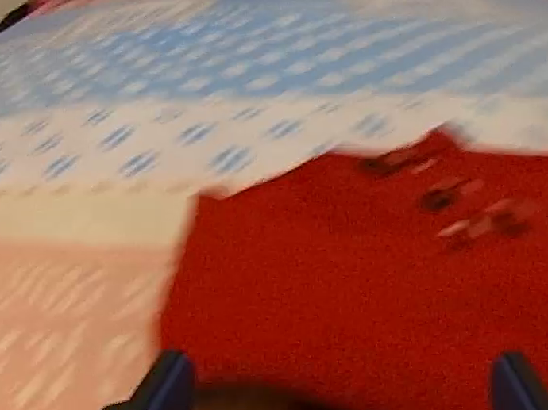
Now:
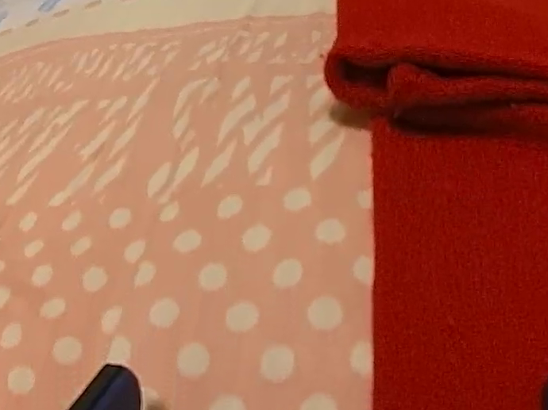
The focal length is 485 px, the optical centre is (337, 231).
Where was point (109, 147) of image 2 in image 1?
[42, 400]
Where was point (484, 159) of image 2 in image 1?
out of view
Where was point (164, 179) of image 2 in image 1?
out of view
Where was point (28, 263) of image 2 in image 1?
out of view
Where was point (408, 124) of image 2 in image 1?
out of view
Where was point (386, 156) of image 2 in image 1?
out of view
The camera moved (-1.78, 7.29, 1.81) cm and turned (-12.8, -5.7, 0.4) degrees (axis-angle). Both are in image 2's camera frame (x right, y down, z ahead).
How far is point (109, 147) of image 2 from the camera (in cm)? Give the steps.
Same point in image 1: (42, 400)
Lens distortion: too large to triangulate
Estimated depth ~ 19.6 cm
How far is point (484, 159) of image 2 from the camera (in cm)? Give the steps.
Same point in image 1: out of view, so can't triangulate
Estimated depth ~ 15.7 cm
